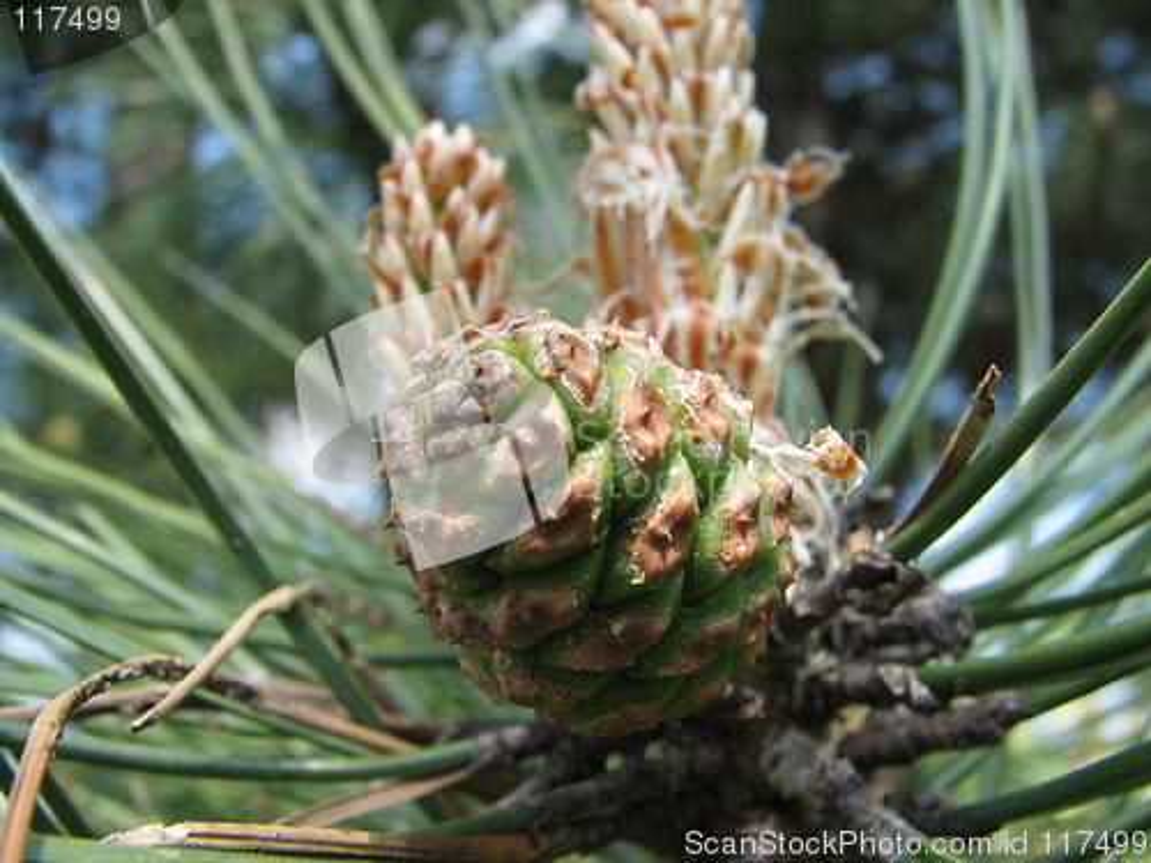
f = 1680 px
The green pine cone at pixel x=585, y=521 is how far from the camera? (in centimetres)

It's 13.6cm away.

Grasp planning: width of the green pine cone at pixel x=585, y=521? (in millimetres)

32mm or so.

